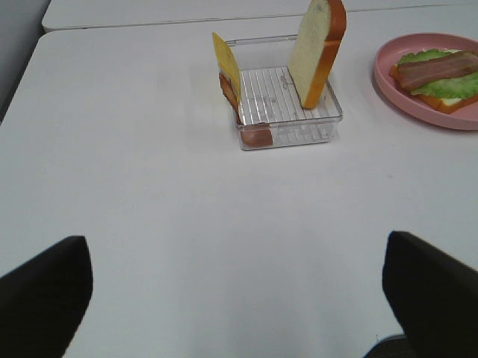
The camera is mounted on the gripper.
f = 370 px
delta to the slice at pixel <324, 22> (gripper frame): right: 11.4 cm, then up: 7.2 cm, then forward: 39.0 cm
